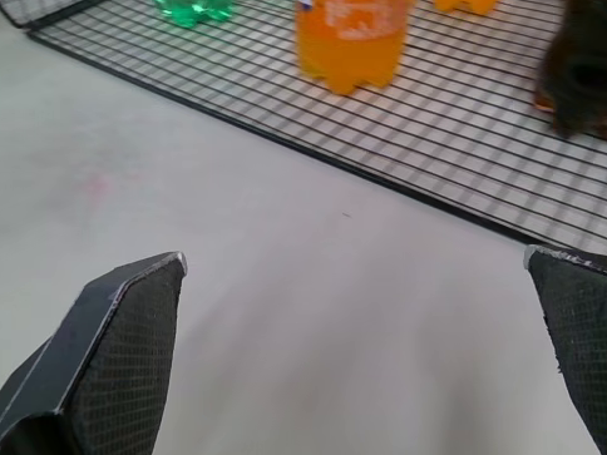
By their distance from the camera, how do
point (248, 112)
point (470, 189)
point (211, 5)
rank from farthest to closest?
point (211, 5), point (248, 112), point (470, 189)

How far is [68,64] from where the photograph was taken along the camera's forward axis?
1.038 feet

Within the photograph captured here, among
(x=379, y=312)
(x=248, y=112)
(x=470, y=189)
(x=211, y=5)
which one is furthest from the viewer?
(x=211, y=5)

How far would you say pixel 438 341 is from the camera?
16.5cm

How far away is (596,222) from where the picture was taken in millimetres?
209

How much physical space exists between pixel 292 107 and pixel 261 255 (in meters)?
0.112

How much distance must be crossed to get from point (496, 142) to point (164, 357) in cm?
21.4

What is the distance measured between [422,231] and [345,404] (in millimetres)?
84

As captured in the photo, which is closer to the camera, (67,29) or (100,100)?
(100,100)

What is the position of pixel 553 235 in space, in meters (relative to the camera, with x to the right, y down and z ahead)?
(0.104, 0.003, 0.204)

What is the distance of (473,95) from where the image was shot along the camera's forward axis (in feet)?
0.929

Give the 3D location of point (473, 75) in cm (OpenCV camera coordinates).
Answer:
(10.2, -9.1, 29.8)

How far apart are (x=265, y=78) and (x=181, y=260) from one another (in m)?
0.221

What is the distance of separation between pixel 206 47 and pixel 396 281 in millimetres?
223

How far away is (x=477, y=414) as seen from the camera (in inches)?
5.74

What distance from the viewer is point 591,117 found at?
9.15 inches

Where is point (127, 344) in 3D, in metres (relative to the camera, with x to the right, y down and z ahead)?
(-0.026, 0.017, 0.072)

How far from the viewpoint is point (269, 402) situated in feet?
0.498

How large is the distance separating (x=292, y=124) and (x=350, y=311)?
0.125 meters

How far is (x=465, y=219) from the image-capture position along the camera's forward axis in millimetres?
210

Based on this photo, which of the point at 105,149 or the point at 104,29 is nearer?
the point at 105,149

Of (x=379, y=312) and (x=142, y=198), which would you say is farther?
(x=142, y=198)

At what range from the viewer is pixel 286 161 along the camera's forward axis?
0.243m
